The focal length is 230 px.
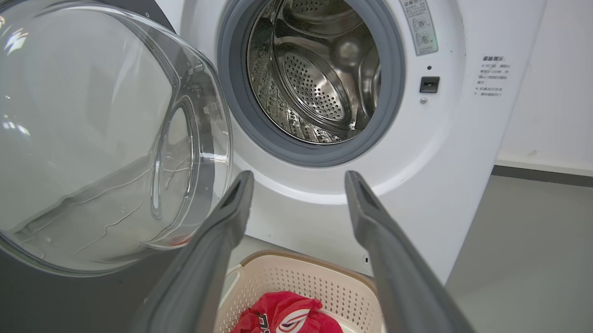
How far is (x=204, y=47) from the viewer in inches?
17.63

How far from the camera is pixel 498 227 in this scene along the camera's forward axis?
69.0cm

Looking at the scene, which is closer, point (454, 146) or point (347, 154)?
point (454, 146)

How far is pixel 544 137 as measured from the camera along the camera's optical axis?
753 millimetres

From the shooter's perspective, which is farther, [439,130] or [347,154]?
[347,154]

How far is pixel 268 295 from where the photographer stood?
51.5 centimetres

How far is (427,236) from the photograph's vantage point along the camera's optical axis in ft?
1.440

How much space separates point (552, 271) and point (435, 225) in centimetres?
44.3

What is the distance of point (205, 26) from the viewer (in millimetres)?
424

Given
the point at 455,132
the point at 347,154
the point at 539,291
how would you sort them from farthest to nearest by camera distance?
the point at 539,291
the point at 347,154
the point at 455,132

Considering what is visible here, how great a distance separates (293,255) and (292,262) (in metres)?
0.019

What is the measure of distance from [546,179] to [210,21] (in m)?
1.171

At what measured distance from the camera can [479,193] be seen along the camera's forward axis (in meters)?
0.355

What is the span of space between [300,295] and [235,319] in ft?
0.471

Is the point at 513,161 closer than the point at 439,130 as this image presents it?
No

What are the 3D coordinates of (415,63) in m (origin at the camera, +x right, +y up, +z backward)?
(0.161, 0.141, -0.317)

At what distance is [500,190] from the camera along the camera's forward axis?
815 mm

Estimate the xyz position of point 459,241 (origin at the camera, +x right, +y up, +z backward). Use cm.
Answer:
(29.0, -13.5, -41.6)

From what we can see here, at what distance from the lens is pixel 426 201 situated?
400 millimetres

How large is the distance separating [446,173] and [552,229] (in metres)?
0.616

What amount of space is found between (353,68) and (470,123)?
0.481m

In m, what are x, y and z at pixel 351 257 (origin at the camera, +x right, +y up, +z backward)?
(0.129, -0.217, -0.564)

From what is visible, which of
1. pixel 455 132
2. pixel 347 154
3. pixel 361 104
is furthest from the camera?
pixel 361 104
